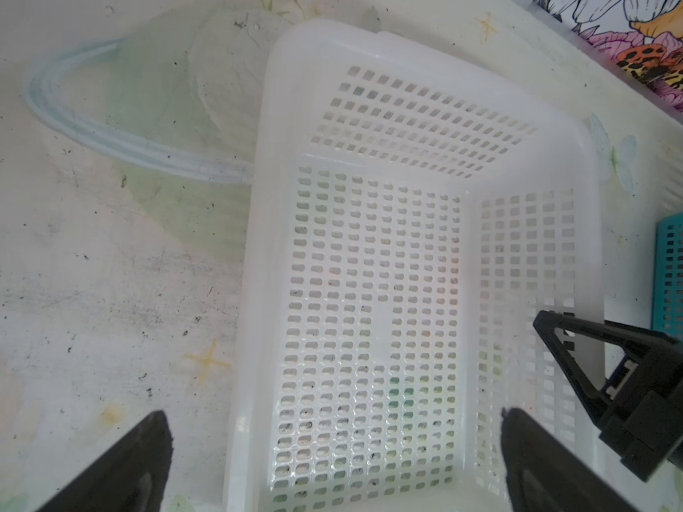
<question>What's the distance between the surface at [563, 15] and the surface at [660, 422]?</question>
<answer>480 millimetres</answer>
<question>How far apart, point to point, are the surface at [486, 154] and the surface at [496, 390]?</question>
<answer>204 millimetres</answer>
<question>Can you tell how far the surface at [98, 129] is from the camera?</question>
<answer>224 millimetres</answer>
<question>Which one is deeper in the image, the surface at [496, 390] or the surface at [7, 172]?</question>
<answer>the surface at [496, 390]</answer>
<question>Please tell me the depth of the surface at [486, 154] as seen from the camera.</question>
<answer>298 millimetres</answer>
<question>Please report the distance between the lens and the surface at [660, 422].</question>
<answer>196 millimetres</answer>
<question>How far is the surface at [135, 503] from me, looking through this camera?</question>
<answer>83 millimetres</answer>
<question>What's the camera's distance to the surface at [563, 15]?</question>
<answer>445 millimetres</answer>
